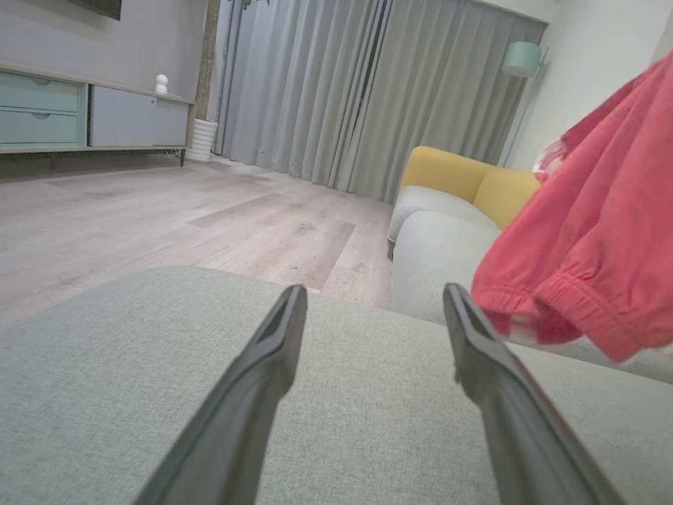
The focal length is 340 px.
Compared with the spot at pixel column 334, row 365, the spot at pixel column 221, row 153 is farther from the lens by 3.52m.
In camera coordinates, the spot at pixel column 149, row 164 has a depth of 2.67m.
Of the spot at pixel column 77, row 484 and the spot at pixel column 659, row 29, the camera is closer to the spot at pixel column 77, row 484.
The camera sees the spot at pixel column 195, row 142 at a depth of 3.05m.
